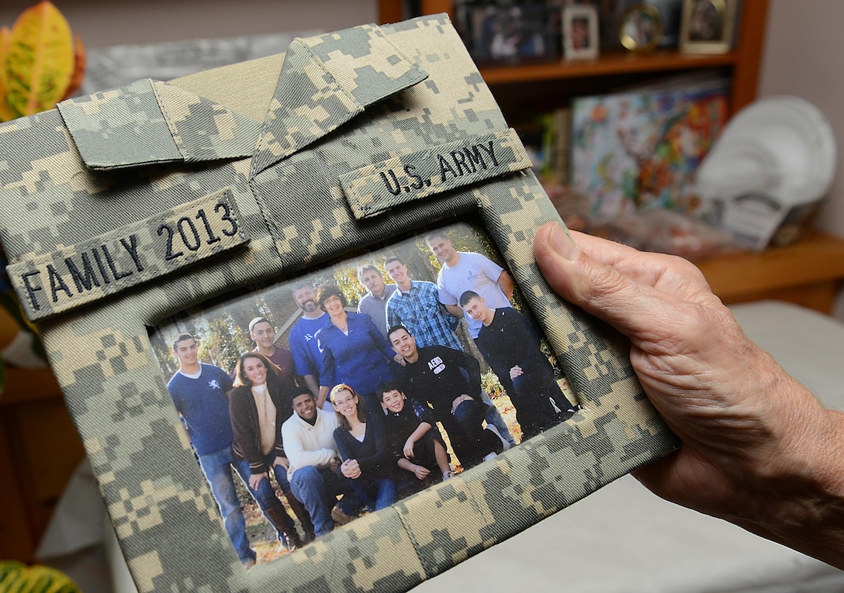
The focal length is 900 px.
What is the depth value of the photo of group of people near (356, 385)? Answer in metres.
0.358 metres
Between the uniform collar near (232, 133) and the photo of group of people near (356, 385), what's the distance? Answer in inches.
4.4 inches
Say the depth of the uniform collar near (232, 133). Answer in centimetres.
36.1 centimetres
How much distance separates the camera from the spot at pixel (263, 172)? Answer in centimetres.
36.2 centimetres
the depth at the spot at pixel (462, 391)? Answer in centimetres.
36.9 centimetres
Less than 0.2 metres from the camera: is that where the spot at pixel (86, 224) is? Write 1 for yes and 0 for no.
0
